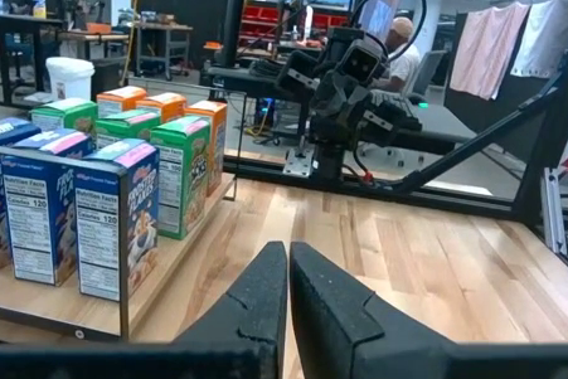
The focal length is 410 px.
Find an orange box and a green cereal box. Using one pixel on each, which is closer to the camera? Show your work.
Orange box: pixel (209, 108), depth ≈ 54.7 cm
Green cereal box: pixel (127, 125), depth ≈ 43.0 cm
Compare the depths: 43.0 < 54.7
Closer to the camera: green cereal box
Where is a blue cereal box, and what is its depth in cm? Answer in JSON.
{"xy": [113, 217], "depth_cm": 31.3}
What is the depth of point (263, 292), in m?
0.075
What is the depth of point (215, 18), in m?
5.303
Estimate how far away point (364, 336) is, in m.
0.059
